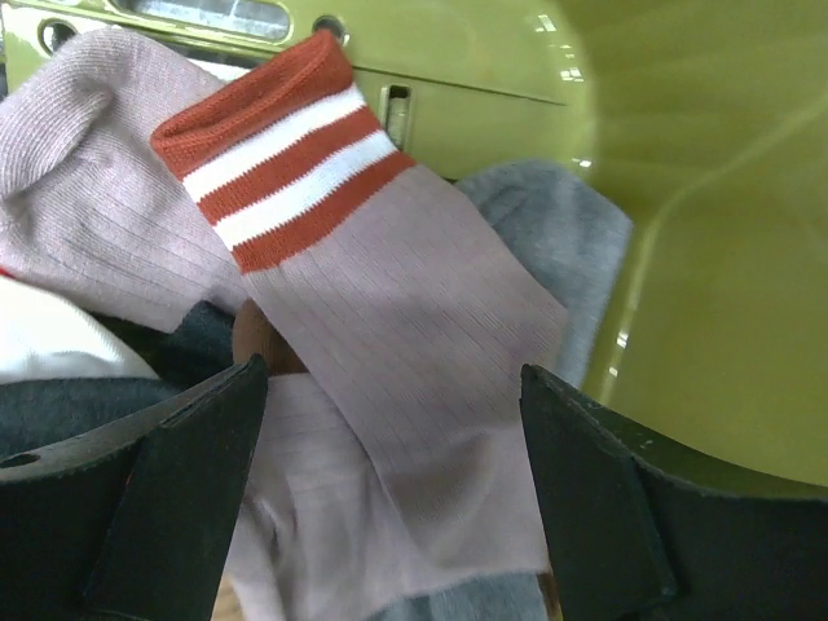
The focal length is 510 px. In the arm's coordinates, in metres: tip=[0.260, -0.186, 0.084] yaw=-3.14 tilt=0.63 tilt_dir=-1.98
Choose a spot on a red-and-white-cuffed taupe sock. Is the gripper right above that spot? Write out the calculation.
Red-and-white-cuffed taupe sock: at (401, 300)
Going straight down, the gripper lands at: (385, 362)
Offset right in the image ≈ 0.007 m
Offset up in the image ≈ 0.018 m
Image right, in the arm's axes = (cos(yaw), sin(yaw)) = (cos(-3.14), sin(-3.14)) = (-1.000, -0.002)
Image up, in the arm's axes = (-sin(yaw), cos(yaw)) = (0.002, -1.000)
Move = offset right × image right + offset up × image up = 0.007 × (-1.000, -0.002) + 0.018 × (0.002, -1.000) = (-0.007, -0.018) m
Target = tip + move = (0.260, -0.186) + (-0.007, -0.018) = (0.253, -0.204) m
Distance to move = √((-0.007)² + (-0.018)²) = 0.019 m
Lined up (within 0.02 m)? 0.019 < 0.02, so yes
